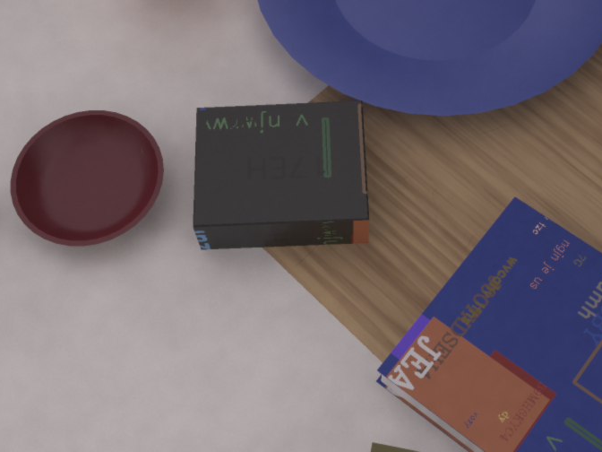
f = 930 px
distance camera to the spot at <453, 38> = 21.2 inches
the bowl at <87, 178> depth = 20.1 inches
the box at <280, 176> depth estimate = 18.7 inches
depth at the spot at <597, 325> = 17.5 inches
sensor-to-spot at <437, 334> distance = 17.6 inches
